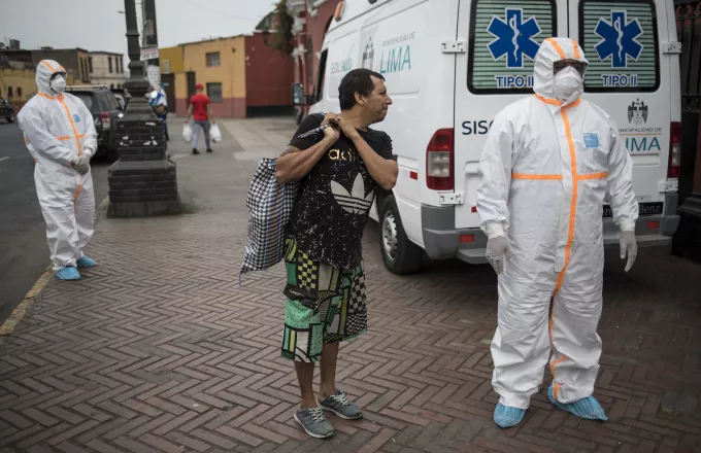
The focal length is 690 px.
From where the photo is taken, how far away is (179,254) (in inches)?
285

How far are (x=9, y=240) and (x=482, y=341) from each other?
6055 millimetres

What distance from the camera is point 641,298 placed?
564 centimetres

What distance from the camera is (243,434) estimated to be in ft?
11.4

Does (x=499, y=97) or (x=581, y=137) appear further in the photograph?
(x=499, y=97)

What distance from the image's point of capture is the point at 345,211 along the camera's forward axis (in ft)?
10.8

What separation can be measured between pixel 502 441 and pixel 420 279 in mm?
2924

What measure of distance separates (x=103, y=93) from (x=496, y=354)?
1534cm

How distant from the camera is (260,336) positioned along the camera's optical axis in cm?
489

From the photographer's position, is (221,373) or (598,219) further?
(221,373)

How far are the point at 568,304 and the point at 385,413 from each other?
44.1 inches

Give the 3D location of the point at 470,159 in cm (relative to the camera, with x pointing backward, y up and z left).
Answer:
(-506, 49, -88)

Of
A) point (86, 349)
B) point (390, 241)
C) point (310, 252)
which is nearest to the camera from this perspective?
point (310, 252)

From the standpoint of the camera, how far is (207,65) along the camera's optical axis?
4212 cm

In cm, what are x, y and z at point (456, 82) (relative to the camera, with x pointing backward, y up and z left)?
(-498, 103, -76)

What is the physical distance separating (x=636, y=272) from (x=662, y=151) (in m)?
1.47

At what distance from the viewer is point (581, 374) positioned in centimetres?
361

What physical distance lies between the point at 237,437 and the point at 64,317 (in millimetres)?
2471

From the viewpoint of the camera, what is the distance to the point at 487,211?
10.9ft

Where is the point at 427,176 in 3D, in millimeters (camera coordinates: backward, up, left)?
(-5121, 370, -568)

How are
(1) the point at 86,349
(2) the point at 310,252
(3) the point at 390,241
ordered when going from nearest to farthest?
(2) the point at 310,252
(1) the point at 86,349
(3) the point at 390,241

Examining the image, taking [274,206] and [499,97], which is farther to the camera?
[499,97]

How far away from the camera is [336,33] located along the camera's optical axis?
26.6 feet
